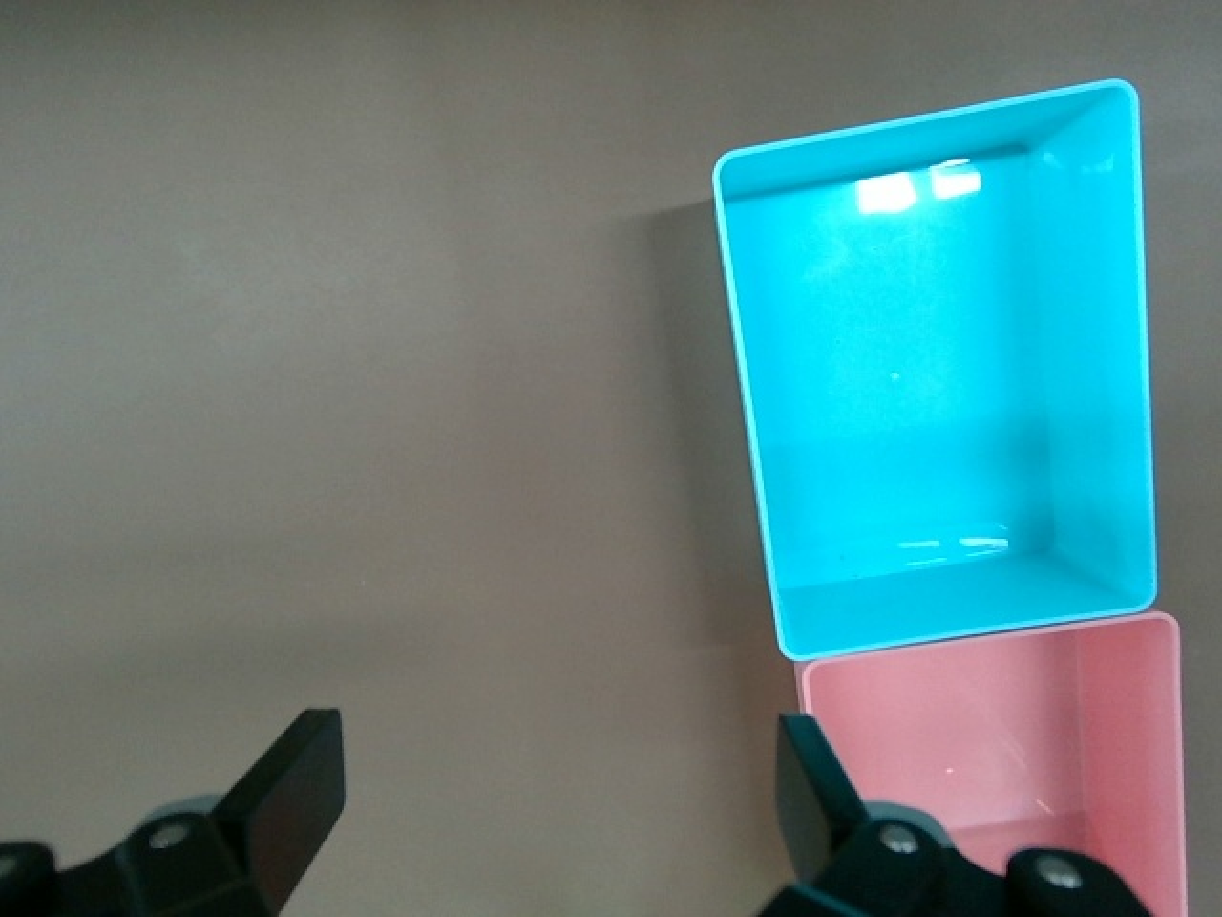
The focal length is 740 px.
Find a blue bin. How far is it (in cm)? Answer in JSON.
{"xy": [936, 272], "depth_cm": 53.0}
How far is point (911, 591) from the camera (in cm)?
54.3
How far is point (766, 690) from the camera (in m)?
0.594
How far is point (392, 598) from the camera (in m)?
0.591
